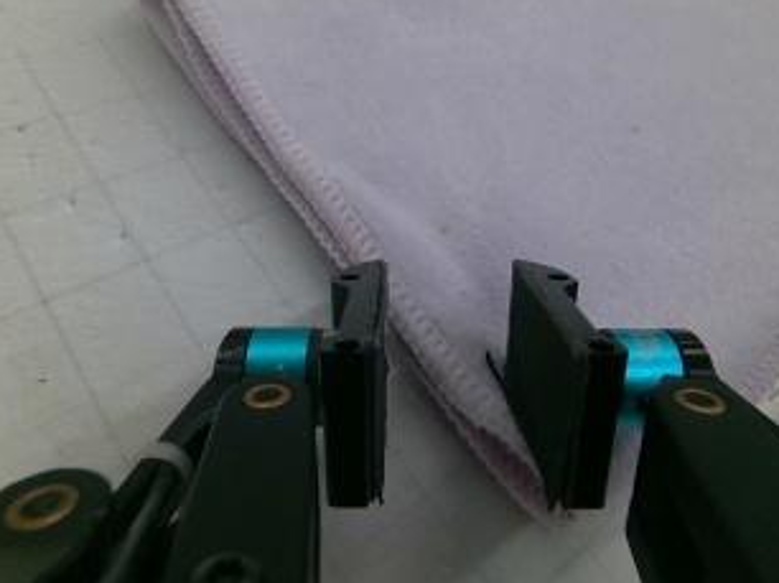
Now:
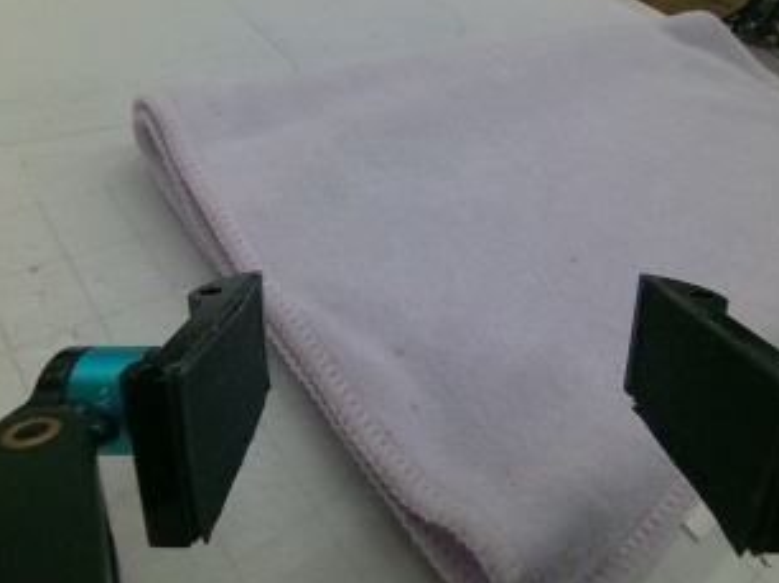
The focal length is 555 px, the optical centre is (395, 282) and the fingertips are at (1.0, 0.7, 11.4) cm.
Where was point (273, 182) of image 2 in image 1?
[294, 32]
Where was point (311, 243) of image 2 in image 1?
[342, 101]
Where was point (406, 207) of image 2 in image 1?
[440, 67]
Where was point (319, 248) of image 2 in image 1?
[344, 109]
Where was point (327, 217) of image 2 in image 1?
[358, 73]
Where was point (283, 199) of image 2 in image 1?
[307, 52]
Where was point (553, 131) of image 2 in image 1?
out of view
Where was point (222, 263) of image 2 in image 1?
[238, 125]
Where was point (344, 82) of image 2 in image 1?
out of view
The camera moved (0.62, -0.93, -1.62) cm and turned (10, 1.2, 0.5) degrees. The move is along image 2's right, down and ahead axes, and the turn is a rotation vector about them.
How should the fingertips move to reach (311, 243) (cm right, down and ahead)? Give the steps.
Match in image 1: (342, 101)
Lens distortion: small
With the camera's turn undone = (342, 101) rotated by (-10, -1.2, -0.5) degrees = (331, 204)
Parallax in y = 204 − 243 = -39 px
Pixels from centre = 204 − 282 = -78 px
Depth = (focal length × move down − pixels from centre × move ahead) ÷ parallax = (555 × (-0.93) − (-78) × (-1.62)) ÷ (-39) = (-516.15 − 126.36) ÷ (-39) = -642.51 ÷ (-39) = 16.5 cm
Right of the camera = (x − centre x) × depth ÷ focal length = (311 − 395) × 16.5 ÷ 555 = -2.5 cm
Down from the camera = (y − centre y) × depth ÷ focal length = (243 − 282) × 16.5 ÷ 555 = -1.2 cm
Offset = (right, down, depth) − fingertips = (-2.5, -1.2, 16.5) − (1.0, 0.7, 11.4) = (-3.5, -1.9, 5.1) cm
Is that point where the fingertips would close? no
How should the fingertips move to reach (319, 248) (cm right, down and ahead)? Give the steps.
Match in image 1: (344, 109)
Lens distortion: small
With the camera's turn undone = (344, 109) rotated by (-10, -1.2, -0.5) degrees = (333, 211)
Parallax in y = 211 − 248 = -37 px
Pixels from centre = 211 − 282 = -71 px
Depth = (focal length × move down − pixels from centre × move ahead) ÷ parallax = (555 × (-0.93) − (-71) × (-1.62)) ÷ (-37) = (-516.15 − 115.02) ÷ (-37) = -631.17 ÷ (-37) = 17.1 cm
Right of the camera = (x − centre x) × depth ÷ focal length = (319 − 395) × 17.1 ÷ 555 = -2.3 cm
Down from the camera = (y − centre y) × depth ÷ focal length = (248 − 282) × 17.1 ÷ 555 = -1.0 cm
Offset = (right, down, depth) − fingertips = (-2.3, -1.0, 17.1) − (1.0, 0.7, 11.4) = (-3.3, -1.7, 5.7) cm
Is that point where the fingertips would close? no
